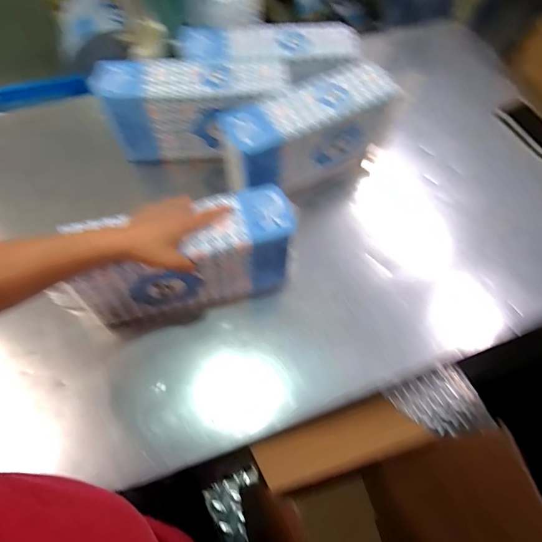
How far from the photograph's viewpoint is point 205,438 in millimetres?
546

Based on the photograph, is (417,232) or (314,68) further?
(417,232)

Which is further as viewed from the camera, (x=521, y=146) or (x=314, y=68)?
(x=521, y=146)

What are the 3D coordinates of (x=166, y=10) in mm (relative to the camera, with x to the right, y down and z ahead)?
(-308, -765, 1091)

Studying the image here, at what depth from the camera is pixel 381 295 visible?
0.666 metres

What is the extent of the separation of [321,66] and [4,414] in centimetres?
78.1

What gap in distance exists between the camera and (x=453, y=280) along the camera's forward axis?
0.721m

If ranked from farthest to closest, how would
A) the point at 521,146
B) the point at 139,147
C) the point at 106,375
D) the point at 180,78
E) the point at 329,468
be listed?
the point at 521,146 → the point at 139,147 → the point at 180,78 → the point at 106,375 → the point at 329,468

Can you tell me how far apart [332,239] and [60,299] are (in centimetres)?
48.0

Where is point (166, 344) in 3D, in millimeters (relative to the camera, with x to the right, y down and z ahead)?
(-174, 123, 621)

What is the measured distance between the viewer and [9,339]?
579 mm

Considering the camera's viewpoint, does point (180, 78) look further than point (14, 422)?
Yes

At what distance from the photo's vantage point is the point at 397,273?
2.200ft

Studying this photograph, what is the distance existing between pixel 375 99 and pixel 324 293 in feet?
1.160

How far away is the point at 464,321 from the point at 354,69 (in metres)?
0.490

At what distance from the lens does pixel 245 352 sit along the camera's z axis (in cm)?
65.2

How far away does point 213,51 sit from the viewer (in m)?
0.674

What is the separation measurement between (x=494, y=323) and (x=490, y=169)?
360mm

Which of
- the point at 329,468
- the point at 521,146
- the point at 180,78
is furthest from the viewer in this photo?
the point at 521,146

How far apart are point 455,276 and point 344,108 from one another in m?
0.382

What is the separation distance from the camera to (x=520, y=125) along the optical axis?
854 mm

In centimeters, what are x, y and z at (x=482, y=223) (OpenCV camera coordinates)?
(44.1, -9.9, 77.6)

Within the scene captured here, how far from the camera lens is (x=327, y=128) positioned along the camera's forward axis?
0.634m
